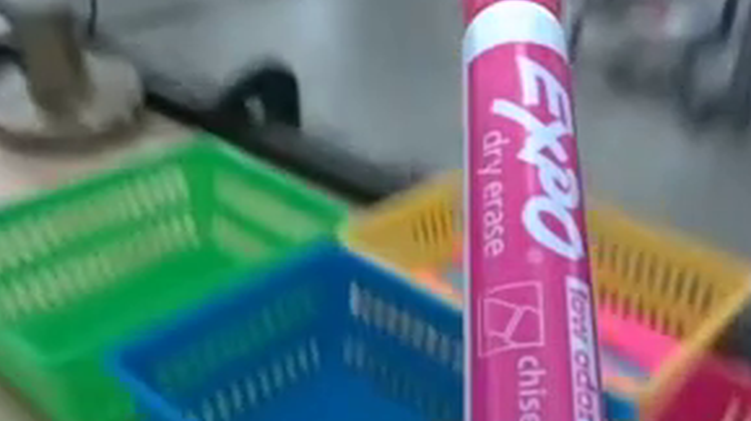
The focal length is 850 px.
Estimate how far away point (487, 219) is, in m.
0.11
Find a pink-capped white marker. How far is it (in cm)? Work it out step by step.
Position in the image: (531, 201)
Opposite edges: (467, 272), (591, 271)
Size in pixels = √((591 - 467)² + (272 - 271)²) = 124 px
True size ≈ 1.6 cm
Distance from the camera = focal length · true size / size in pixels = 850 · 1.6 / 124 = 11.0 cm
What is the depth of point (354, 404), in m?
0.36
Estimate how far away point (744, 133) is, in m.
2.86
